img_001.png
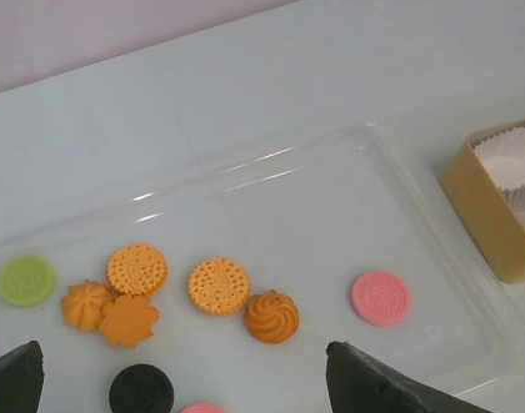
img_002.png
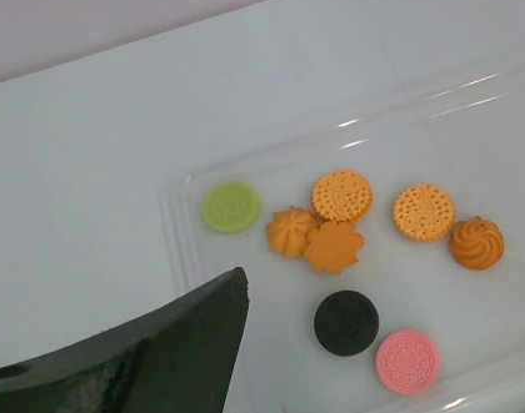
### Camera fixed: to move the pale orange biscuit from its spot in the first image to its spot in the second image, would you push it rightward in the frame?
yes

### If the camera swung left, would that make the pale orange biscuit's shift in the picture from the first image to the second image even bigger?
yes

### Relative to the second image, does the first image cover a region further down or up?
up

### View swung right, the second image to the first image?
yes

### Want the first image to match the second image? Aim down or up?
down

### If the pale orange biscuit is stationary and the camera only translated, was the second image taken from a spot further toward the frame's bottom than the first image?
yes

